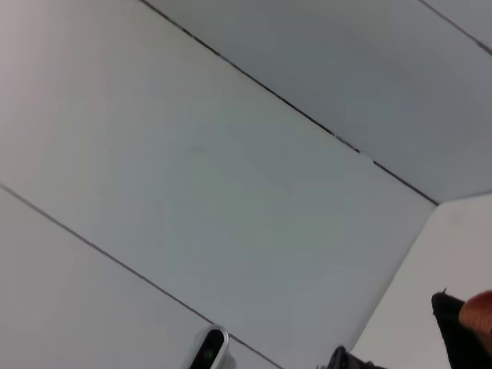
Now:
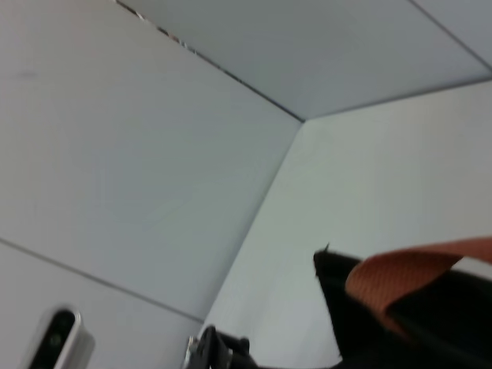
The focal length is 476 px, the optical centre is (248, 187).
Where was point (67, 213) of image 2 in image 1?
[211, 268]
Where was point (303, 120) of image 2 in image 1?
[437, 202]
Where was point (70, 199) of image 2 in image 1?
[215, 256]
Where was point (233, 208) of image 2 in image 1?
[360, 282]
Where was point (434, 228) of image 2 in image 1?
out of view
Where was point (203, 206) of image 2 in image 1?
[330, 276]
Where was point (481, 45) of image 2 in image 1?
out of view
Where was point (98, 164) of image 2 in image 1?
[241, 228]
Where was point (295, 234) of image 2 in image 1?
[423, 311]
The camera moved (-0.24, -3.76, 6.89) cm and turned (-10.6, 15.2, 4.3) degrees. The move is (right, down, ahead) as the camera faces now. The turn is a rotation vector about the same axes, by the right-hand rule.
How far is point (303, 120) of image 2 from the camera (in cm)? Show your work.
Same point in image 1: (437, 202)
Lens distortion: small
With the camera's turn undone = (437, 202) rotated by (10.6, -15.2, -4.3) degrees = (300, 106)
Parallax in y = 106 - 120 = -14 px
Pixels from centre = 106 - 187 = -81 px
Depth = (focal length * move down - pixels from centre * move ahead) / parallax = (476 * (-3.76) - (-81) * 6.89) / (-14) = (-1789.76 - (-558.09)) / (-14) = -1231.67 / (-14) = 88.0 cm
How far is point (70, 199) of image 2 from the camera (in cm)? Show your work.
Same point in image 1: (215, 256)
Lens distortion: small
With the camera's turn undone = (215, 256) rotated by (10.6, -15.2, -4.3) degrees = (86, 176)
Parallax in y = 176 - 199 = -23 px
Pixels from centre = 176 - 187 = -11 px
Depth = (focal length * move down - pixels from centre * move ahead) / parallax = (476 * (-3.76) - (-11) * 6.89) / (-23) = (-1789.76 - (-75.79)) / (-23) = -1713.97 / (-23) = 74.5 cm
